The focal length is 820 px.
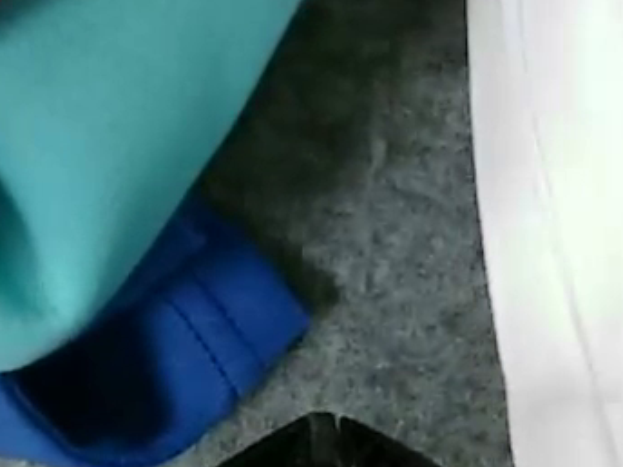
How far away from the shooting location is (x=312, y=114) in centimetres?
14.0

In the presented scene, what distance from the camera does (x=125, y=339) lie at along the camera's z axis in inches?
5.24

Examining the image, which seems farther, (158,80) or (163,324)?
(163,324)

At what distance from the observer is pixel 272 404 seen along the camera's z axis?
0.137m

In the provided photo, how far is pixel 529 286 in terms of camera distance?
13.2 cm

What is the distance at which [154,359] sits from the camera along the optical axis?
0.131m

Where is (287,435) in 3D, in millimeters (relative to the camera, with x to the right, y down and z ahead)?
(-4, 30, 119)

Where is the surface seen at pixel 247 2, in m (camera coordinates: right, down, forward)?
(-0.007, -0.025, 0.093)

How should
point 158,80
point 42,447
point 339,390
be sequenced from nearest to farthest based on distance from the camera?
point 158,80 < point 42,447 < point 339,390

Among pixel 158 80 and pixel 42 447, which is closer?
pixel 158 80

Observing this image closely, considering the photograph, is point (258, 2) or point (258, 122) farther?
point (258, 122)

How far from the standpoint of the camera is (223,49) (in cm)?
9.3

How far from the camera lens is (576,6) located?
5.25 inches

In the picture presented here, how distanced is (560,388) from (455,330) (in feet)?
0.064

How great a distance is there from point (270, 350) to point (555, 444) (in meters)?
0.048

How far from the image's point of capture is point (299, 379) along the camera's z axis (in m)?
0.137

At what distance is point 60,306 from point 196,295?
0.042m

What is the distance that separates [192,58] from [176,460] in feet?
0.247

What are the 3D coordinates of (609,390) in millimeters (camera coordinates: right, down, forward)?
(48, 25, 129)

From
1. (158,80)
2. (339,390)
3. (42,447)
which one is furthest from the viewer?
(339,390)

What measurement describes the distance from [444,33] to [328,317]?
0.051m

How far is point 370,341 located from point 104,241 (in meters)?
0.058

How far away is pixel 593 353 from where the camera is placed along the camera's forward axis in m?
0.130
